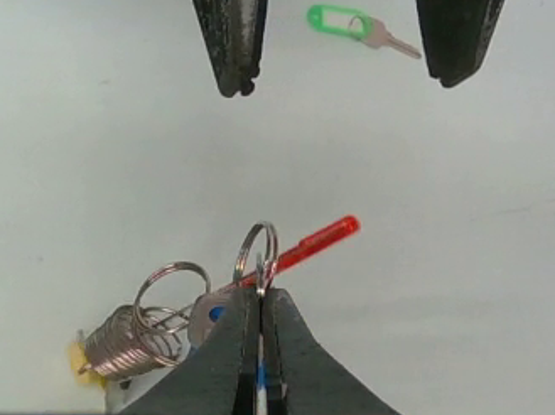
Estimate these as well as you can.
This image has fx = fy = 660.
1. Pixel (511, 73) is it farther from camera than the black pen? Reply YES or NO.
I don't see any black pen in this image.
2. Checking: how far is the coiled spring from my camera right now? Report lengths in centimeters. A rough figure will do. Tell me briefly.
Around 34 cm.
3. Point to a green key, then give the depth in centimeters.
(348, 22), 49 cm
